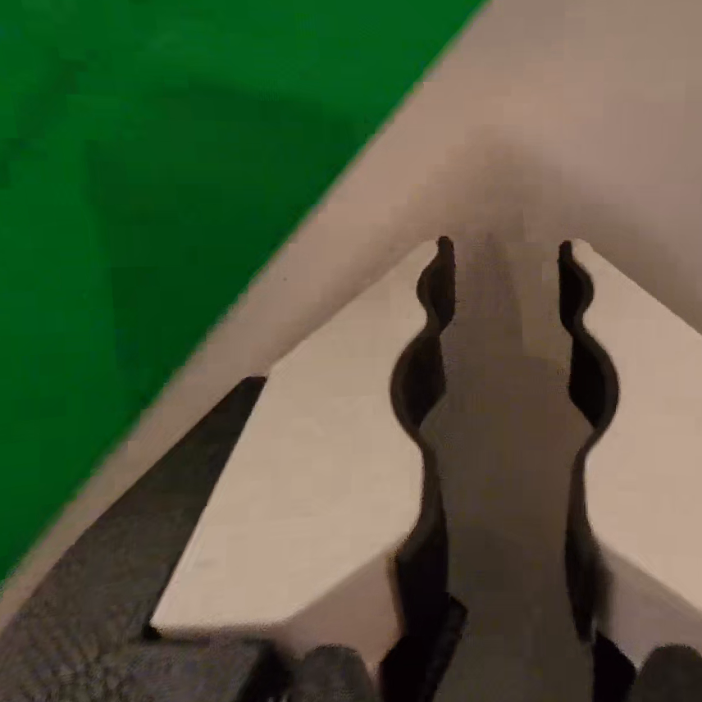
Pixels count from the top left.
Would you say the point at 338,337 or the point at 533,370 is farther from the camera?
the point at 533,370
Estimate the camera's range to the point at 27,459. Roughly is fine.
15cm
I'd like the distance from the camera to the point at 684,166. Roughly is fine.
18cm
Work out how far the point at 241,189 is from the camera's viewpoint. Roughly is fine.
13cm
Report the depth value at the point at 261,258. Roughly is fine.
15cm
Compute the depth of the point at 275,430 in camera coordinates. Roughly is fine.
9cm
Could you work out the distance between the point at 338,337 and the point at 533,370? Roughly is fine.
10cm
